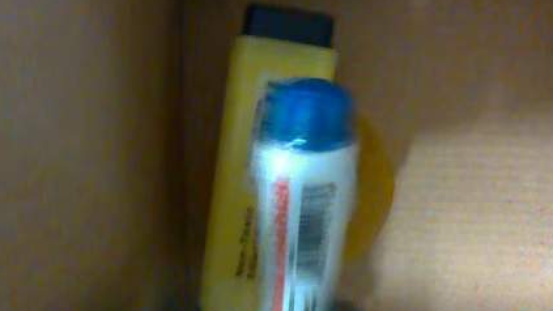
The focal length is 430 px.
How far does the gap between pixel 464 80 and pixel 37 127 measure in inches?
4.68

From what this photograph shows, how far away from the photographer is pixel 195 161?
136mm

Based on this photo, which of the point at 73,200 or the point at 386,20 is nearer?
the point at 73,200

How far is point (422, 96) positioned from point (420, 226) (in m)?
0.042

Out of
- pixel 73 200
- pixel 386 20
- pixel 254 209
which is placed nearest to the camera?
pixel 73 200

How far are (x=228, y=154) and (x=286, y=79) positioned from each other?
0.075 feet

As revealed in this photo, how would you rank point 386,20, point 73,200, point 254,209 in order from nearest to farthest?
1. point 73,200
2. point 254,209
3. point 386,20

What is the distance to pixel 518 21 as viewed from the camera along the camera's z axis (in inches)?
5.09

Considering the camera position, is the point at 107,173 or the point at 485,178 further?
the point at 485,178

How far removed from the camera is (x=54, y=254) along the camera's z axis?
66mm

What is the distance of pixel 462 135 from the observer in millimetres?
135

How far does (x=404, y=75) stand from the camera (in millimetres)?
132

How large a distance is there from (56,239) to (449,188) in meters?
0.116

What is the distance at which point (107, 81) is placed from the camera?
81 mm

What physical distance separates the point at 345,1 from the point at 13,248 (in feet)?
0.359

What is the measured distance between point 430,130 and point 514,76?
0.097 feet

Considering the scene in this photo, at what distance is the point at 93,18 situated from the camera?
74 millimetres

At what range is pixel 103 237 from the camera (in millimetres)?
82

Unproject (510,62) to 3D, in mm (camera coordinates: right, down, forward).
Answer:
(71, -28, 131)

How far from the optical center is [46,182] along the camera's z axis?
6.3 cm

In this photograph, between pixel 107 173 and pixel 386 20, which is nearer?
pixel 107 173

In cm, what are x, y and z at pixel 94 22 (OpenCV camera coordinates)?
(-3.2, -2.4, 7.4)

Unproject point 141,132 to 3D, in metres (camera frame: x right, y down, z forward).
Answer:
(-0.032, -0.005, 0.100)
